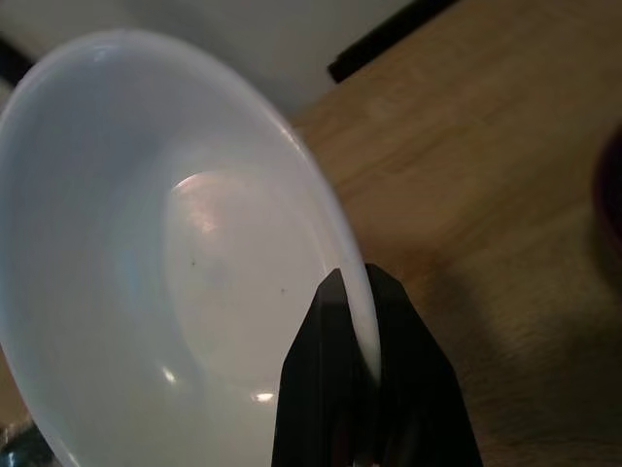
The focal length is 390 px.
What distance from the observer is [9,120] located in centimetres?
11.7

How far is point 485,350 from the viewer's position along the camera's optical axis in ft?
0.69

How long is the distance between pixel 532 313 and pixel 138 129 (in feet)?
0.68

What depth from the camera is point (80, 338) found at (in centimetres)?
14.5

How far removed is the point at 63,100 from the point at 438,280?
0.702ft

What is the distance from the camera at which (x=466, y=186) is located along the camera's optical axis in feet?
0.89

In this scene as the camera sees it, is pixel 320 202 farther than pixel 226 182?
No

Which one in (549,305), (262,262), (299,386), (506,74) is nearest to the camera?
(299,386)

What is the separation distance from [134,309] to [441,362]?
0.12 metres

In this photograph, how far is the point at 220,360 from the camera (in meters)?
0.14

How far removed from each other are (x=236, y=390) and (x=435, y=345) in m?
0.09

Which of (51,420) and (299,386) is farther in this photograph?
(51,420)

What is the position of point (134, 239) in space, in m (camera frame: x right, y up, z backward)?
(-0.066, -0.004, -0.148)

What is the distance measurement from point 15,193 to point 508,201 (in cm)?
25.2

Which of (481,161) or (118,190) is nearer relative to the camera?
(118,190)

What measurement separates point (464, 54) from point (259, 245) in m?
0.31

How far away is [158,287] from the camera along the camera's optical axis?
0.15 m

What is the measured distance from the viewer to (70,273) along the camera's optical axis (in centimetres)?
14.5

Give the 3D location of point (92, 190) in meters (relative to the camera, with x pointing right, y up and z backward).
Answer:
(-0.077, 0.014, -0.139)

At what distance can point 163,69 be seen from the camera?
96 mm

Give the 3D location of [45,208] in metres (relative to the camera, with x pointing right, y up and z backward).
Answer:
(-0.093, 0.007, -0.136)

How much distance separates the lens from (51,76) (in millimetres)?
107

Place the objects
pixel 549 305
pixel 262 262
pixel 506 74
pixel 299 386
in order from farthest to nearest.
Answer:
pixel 506 74 → pixel 549 305 → pixel 262 262 → pixel 299 386
